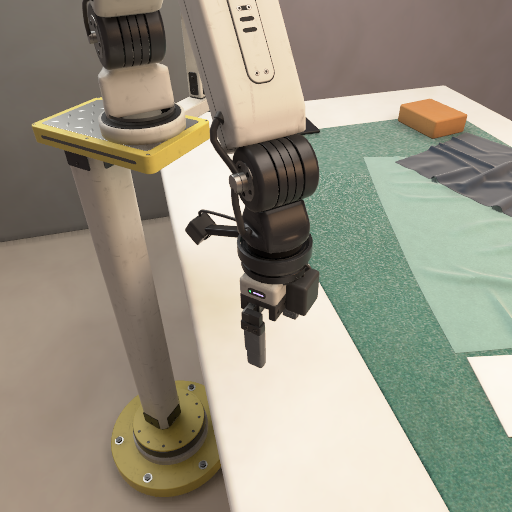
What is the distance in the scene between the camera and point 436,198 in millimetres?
1045

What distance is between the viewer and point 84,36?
1.81m

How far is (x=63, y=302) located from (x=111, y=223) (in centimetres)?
118.5

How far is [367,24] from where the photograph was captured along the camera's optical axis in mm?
2348

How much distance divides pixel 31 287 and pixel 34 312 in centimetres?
17.1

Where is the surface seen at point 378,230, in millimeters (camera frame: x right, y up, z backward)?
(258, 54, -956)

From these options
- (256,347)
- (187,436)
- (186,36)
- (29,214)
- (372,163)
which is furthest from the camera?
(29,214)

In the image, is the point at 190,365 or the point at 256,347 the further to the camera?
the point at 190,365

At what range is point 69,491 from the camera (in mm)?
1283

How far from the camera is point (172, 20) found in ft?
6.10

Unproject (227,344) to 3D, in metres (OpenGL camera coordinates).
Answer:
(-0.045, -0.141, -0.721)

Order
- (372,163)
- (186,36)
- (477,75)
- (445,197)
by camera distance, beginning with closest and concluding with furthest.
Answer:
(186,36)
(445,197)
(372,163)
(477,75)

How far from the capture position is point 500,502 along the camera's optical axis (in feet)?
1.71

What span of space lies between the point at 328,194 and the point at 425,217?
0.23 metres

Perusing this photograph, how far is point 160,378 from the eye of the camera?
1184 mm

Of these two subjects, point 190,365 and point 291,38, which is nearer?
point 190,365

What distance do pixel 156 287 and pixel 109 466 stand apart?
0.79 m

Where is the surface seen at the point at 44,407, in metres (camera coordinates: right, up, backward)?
(-0.700, -0.501, -1.501)

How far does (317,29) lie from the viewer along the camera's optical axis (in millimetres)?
2299

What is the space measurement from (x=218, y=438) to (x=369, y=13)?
7.723ft

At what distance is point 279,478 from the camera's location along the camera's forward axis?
552mm

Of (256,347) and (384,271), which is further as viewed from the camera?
(384,271)

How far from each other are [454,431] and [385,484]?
0.12 m
